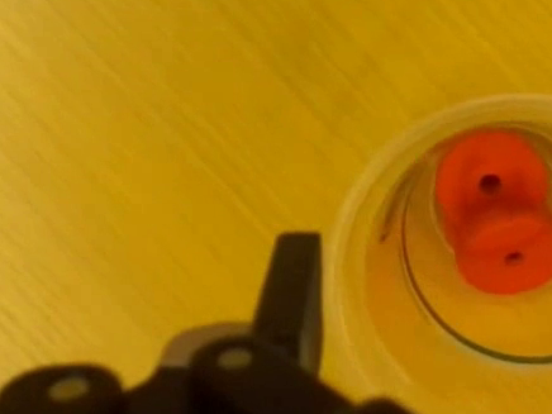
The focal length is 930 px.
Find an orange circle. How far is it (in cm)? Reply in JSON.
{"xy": [493, 169], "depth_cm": 30.8}
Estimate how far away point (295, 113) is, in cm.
33.4
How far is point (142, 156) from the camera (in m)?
0.343
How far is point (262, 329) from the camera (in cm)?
12.6
